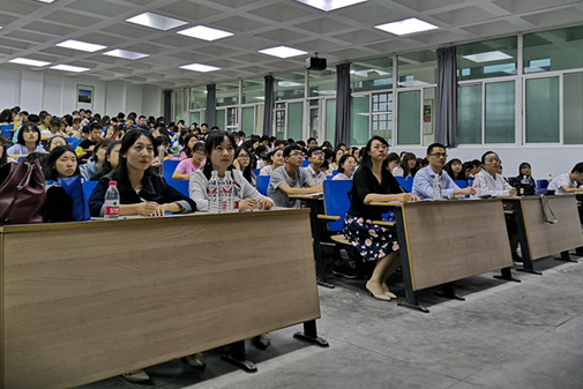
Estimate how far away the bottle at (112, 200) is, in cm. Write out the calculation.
Edges: (112, 180), (110, 219)
True span ≈ 16.7 cm
Apparent span = √((112 - 110)² + (219 - 180)²) = 39 px
Focal length ≈ 520 px
Distance = focal length · true span / apparent span = 520 · 16.7 / 39 = 222.7 cm
